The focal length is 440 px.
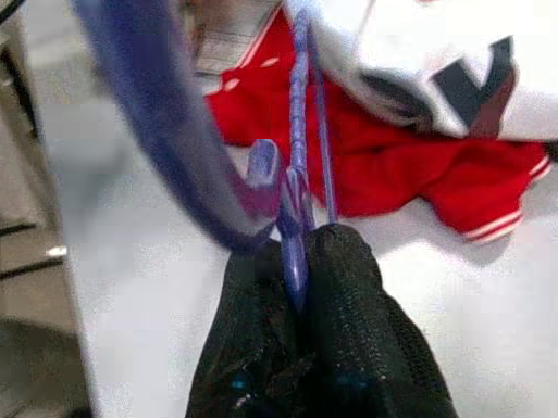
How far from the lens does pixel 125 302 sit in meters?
0.220

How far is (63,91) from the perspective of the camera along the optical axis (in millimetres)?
302

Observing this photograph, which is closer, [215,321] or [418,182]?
[215,321]

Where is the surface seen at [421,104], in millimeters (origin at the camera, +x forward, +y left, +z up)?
(216, -69, 51)

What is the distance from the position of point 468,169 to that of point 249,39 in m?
0.190

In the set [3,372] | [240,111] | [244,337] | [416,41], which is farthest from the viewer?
[3,372]

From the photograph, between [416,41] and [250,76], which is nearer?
[416,41]

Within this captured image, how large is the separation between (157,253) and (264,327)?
0.623 feet

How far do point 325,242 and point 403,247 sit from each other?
0.193 metres

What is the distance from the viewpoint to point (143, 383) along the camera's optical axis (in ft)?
0.645

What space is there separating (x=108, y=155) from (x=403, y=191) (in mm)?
181

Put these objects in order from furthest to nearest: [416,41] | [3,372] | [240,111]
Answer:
[3,372]
[240,111]
[416,41]

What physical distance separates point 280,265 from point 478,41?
0.609ft

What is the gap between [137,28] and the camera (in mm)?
50

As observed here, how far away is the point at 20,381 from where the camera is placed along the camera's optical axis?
17.47 inches

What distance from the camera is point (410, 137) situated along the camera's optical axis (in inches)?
9.65

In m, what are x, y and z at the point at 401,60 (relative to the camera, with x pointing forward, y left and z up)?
(0.207, -0.057, 0.069)

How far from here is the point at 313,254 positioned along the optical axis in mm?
79

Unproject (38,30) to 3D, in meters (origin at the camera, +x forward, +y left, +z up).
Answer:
(0.334, 0.183, 0.135)

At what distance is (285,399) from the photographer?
60 mm

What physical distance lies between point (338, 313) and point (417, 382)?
1.4cm

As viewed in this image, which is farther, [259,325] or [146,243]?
[146,243]

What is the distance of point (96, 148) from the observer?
0.279 metres
